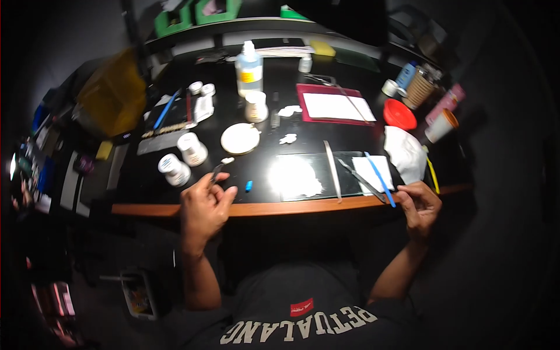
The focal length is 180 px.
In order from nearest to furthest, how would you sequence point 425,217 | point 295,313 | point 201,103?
1. point 425,217
2. point 295,313
3. point 201,103

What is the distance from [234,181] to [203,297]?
0.823ft

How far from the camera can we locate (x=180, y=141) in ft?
0.987

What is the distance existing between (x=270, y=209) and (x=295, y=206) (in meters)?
0.047

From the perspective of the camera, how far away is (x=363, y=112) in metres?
0.435

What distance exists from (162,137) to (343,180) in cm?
43.9

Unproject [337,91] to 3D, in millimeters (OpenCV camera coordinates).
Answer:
(167, -260, 458)

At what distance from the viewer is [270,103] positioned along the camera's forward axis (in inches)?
17.01

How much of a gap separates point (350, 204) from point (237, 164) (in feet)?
0.808

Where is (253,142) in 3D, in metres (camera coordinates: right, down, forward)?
(-0.057, -0.084, 0.376)

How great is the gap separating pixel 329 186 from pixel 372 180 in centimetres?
10.8

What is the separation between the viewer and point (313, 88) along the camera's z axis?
45.8cm

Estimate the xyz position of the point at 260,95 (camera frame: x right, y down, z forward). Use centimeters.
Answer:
(-4.3, -18.6, 35.9)

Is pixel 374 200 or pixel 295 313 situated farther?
pixel 374 200

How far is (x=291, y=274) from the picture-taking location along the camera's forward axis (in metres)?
0.388

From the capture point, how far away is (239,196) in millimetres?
337

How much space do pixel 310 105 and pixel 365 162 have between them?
7.80 inches

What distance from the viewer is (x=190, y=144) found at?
1.002 ft

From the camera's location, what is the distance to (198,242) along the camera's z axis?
25.1 centimetres

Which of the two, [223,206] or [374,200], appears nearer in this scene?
[223,206]

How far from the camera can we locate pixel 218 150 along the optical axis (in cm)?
38.4

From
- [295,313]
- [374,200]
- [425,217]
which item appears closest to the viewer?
[425,217]

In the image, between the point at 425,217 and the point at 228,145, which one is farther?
the point at 228,145
